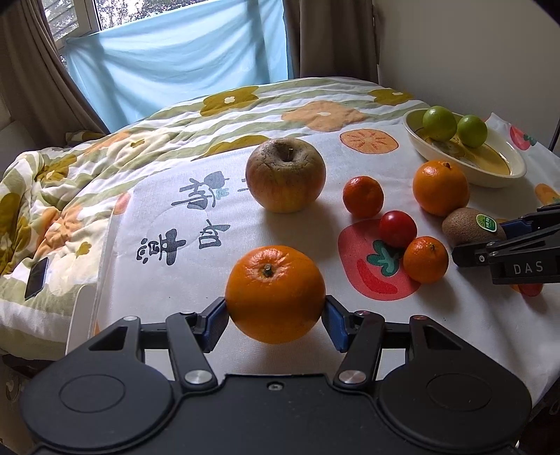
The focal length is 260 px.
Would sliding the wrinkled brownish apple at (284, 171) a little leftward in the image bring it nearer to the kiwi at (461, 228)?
No

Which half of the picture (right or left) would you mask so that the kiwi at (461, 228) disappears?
Right

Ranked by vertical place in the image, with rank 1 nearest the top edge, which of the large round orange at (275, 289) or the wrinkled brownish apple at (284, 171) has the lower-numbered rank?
The wrinkled brownish apple

